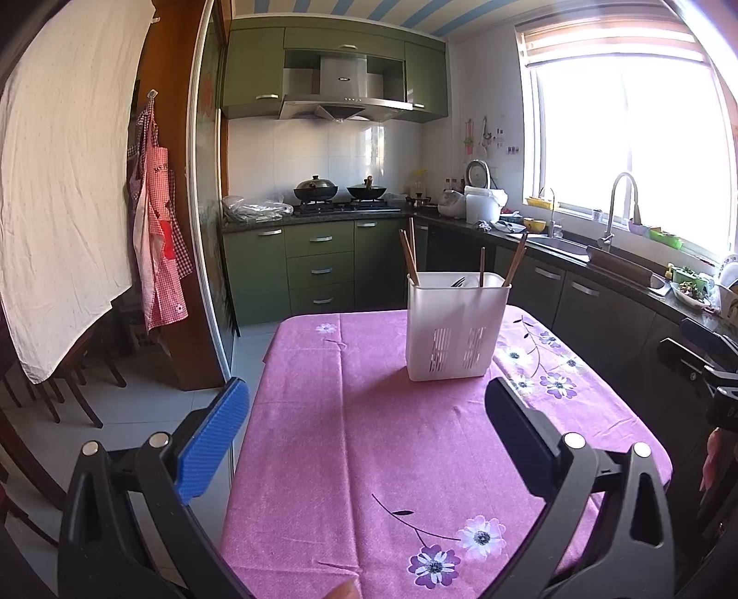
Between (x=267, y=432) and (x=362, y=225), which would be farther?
(x=362, y=225)

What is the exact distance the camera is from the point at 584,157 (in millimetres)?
1158

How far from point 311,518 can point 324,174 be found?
2.332 m

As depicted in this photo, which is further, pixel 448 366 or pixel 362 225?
pixel 362 225

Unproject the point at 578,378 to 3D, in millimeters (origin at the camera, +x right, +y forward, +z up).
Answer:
(380, 389, -137)

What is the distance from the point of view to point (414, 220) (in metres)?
1.876

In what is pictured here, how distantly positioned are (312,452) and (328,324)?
32.6 centimetres

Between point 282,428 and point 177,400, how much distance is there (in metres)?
1.360

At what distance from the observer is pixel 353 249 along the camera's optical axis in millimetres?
1939

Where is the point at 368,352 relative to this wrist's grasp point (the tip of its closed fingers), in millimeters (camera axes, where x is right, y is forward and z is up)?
(5, 370, -55)

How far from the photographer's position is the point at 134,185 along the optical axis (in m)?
0.813

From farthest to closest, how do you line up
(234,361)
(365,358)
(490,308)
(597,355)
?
(234,361) → (597,355) → (365,358) → (490,308)

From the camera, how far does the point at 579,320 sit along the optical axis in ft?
2.718

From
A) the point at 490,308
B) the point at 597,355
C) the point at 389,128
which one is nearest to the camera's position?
the point at 490,308

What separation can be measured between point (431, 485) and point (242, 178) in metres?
2.302

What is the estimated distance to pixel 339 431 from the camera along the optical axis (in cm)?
33.5

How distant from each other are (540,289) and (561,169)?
101.8 cm

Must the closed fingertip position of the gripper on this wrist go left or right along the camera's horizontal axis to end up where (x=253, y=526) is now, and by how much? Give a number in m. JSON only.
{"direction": "left", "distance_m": 0.112}

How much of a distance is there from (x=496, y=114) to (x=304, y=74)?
5.050 feet

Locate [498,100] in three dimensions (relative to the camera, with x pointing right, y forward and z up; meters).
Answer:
(0.951, 1.480, 1.441)

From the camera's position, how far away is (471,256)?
1.404 metres

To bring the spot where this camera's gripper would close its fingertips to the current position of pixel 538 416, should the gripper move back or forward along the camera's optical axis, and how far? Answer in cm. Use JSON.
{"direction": "back", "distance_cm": 5.5}

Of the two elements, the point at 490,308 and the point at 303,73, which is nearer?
the point at 490,308

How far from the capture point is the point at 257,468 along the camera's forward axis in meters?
0.271

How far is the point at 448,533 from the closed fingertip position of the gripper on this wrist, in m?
0.217

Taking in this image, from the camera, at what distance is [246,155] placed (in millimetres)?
1881

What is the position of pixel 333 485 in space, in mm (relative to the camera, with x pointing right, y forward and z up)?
(-35, 259, -198)
